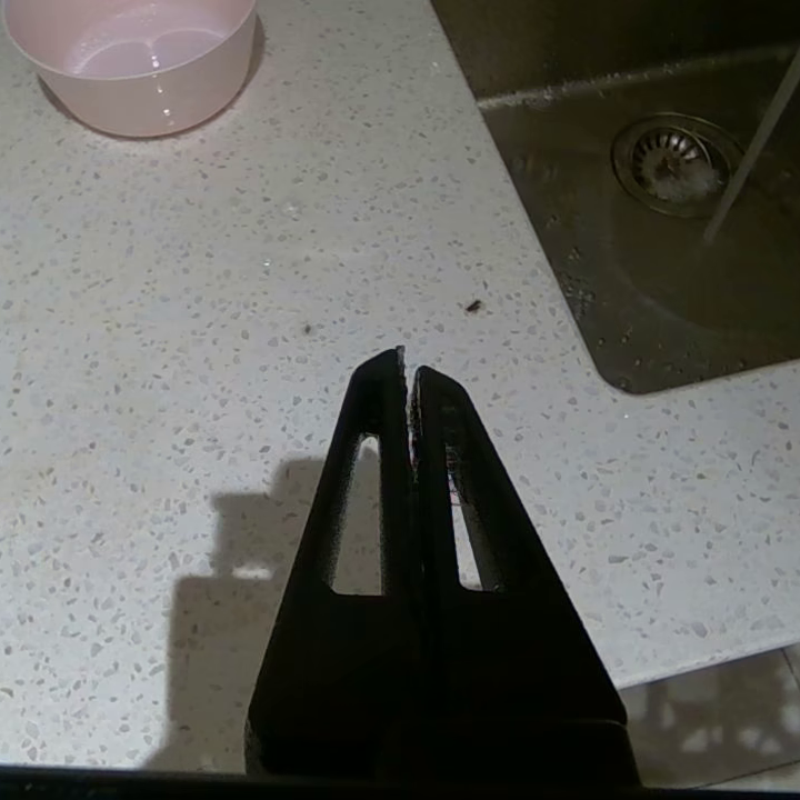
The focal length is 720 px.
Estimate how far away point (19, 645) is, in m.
0.256
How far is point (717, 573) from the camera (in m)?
0.254
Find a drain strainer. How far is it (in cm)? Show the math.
Position in the image: (672, 153)
Endpoints: (618, 134), (723, 187)
Span in the image = sqrt((723 - 618)^2 + (187 - 134)^2) = 118 px
True span: about 10.0 cm
Distance = focal length * true span / span in the image = 720 * 10.0 / 118 = 61.0 cm
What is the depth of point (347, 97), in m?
0.366
